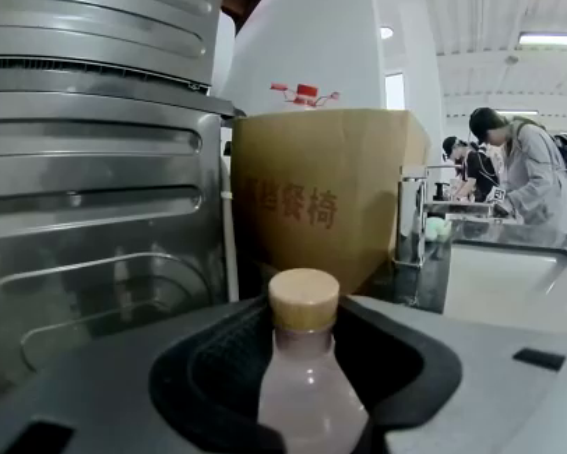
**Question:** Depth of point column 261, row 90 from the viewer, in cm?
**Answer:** roughly 130.5 cm

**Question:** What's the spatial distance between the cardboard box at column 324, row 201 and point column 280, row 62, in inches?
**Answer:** roughly 49.0 in

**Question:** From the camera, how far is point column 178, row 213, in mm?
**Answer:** roughly 332 mm

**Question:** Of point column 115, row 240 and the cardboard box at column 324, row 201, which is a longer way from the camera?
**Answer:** the cardboard box at column 324, row 201

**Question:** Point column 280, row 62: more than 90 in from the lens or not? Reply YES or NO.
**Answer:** NO

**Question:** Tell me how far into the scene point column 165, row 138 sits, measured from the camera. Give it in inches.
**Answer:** roughly 11.5 in

